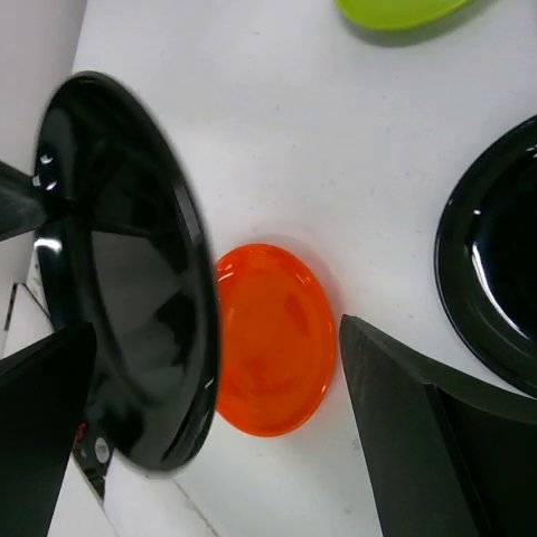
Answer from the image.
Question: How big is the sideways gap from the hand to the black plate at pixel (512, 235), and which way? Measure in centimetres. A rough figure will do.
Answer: Right 15 cm.

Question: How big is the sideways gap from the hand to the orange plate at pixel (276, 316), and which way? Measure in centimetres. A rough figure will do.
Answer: Right 4 cm.

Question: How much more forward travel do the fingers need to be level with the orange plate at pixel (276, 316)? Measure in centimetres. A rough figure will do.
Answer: Roughly 11 cm.

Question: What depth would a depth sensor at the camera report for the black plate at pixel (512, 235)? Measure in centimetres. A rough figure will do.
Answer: Roughly 23 cm.

